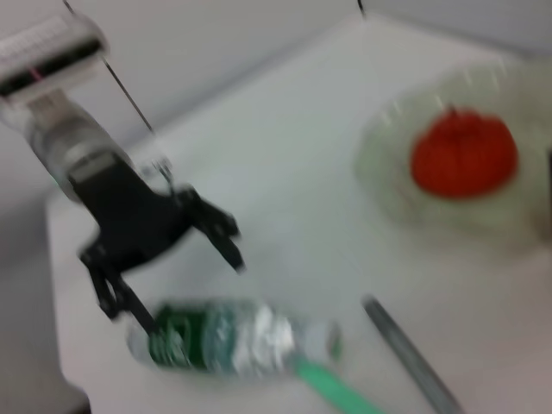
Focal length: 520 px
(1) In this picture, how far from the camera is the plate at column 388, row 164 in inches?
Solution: around 19.5 in
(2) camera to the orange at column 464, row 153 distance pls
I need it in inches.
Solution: around 17.4 in
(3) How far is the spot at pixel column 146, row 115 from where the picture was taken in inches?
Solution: around 33.3 in
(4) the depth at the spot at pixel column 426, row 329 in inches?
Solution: around 15.2 in
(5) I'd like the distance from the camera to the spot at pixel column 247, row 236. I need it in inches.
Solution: around 21.7 in
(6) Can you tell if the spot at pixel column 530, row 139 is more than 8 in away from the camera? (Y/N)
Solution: Y
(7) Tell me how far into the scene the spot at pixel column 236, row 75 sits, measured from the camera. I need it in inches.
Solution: around 34.1 in
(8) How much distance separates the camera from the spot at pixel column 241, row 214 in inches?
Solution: around 23.1 in
